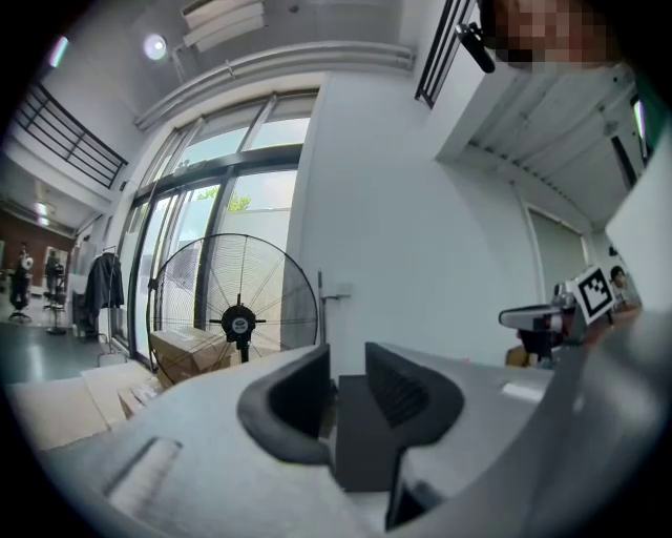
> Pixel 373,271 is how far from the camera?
I'd say 94.6 cm.
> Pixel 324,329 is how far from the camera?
I'd say 83.6 cm.
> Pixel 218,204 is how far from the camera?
I'd say 135.4 cm.
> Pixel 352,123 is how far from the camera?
I'd say 120.5 cm.
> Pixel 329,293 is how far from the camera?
I'd say 90.8 cm.
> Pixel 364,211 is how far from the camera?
I'd say 101.9 cm.
